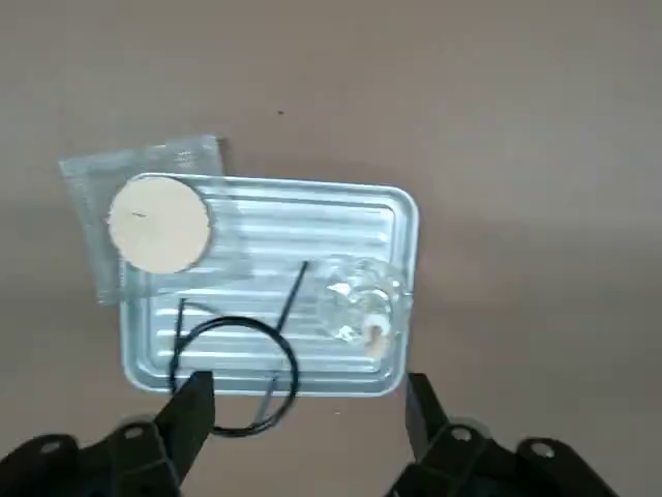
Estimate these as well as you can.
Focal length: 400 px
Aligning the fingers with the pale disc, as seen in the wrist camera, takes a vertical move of 1.9 in up.
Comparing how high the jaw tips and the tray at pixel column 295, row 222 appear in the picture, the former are lower.
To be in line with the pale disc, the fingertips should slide 5.6 in to the left.
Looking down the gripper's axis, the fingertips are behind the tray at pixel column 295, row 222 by 8.4 in.
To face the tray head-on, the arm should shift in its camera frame up.
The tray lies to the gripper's left.
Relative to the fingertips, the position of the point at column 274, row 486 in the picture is lower.
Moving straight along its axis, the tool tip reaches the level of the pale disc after 7.6 in.
